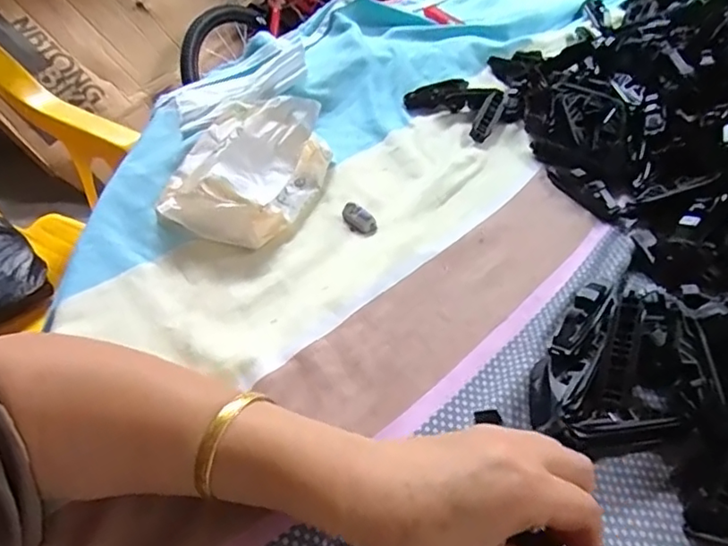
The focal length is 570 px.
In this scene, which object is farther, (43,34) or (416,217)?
(43,34)

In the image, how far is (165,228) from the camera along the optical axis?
45.6 cm

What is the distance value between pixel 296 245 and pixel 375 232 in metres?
0.06

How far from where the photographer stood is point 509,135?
562mm

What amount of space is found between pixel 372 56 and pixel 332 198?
0.774 feet

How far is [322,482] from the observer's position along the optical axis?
0.815 ft

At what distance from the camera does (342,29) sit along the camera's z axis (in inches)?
28.94

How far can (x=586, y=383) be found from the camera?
336 millimetres

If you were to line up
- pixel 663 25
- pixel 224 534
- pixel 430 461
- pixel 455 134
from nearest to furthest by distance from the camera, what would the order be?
pixel 430 461 → pixel 224 534 → pixel 455 134 → pixel 663 25

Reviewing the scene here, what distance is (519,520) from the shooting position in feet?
0.78

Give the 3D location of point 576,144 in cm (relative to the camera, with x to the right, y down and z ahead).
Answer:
(19.7, -11.9, 53.4)

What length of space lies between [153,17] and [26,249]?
4.350 ft

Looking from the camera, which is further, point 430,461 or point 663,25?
point 663,25

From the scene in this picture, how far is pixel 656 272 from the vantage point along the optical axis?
1.377ft

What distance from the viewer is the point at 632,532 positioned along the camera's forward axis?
29.7 centimetres

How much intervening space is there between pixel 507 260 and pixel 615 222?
4.31 inches

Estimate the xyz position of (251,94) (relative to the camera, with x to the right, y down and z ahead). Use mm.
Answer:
(-109, -174, 559)

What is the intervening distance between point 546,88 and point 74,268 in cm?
46.2

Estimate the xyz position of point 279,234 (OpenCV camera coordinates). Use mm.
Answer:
(-66, -30, 446)

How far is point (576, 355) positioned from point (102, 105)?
73.67 inches

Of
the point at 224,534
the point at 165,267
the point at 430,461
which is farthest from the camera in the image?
the point at 165,267

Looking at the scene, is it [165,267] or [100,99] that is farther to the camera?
[100,99]

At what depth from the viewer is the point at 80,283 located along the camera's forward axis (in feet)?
1.36
